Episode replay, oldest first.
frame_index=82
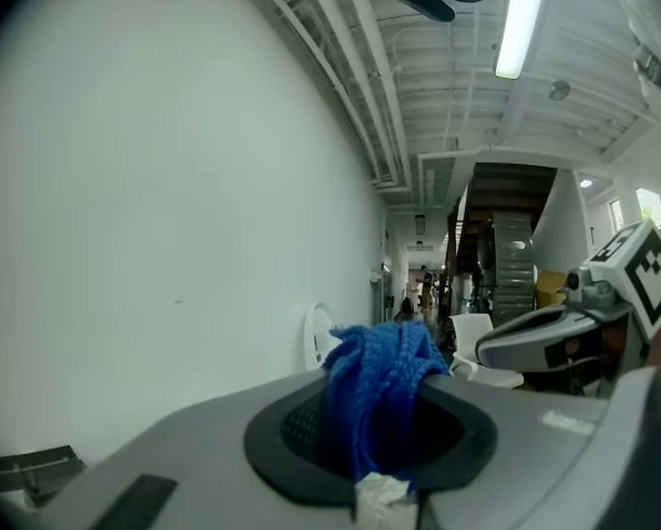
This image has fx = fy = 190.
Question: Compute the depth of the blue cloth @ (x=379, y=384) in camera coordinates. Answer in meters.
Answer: 0.08 m

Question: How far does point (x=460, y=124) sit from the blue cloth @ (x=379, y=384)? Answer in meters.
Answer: 2.52 m

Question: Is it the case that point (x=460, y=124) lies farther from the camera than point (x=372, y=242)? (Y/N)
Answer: N

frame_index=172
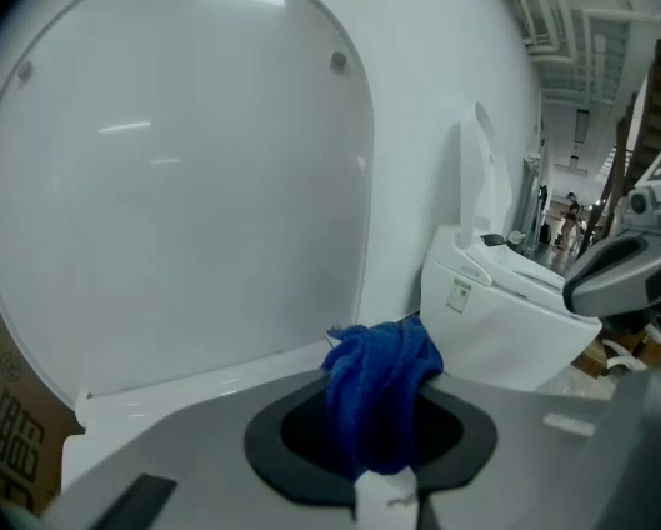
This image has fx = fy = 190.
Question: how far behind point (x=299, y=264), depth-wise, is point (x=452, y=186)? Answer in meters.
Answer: 0.46 m

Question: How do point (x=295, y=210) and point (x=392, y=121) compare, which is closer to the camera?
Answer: point (x=295, y=210)

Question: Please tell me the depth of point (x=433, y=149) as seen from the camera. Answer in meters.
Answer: 0.53 m

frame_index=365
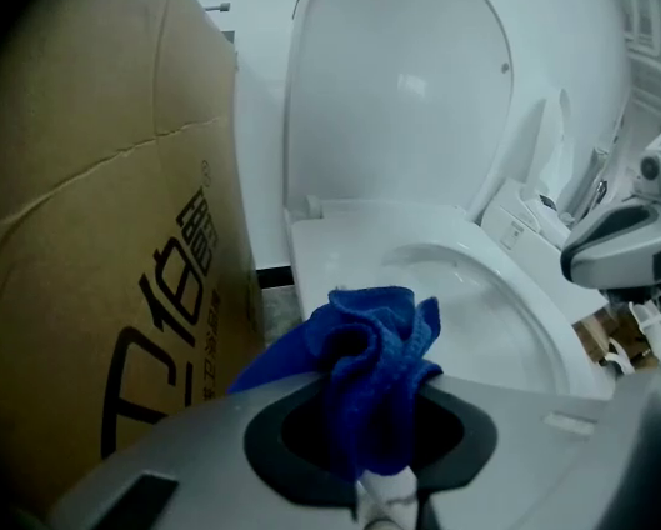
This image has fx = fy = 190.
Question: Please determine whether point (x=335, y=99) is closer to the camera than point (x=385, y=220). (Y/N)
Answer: Y

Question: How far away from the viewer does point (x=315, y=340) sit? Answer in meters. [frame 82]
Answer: 1.05 m

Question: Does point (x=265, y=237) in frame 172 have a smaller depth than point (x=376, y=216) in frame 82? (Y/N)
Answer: Y

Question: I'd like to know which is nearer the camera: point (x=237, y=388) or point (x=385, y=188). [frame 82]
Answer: point (x=237, y=388)

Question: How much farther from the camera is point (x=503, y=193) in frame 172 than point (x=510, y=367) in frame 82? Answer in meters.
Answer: 0.49 m

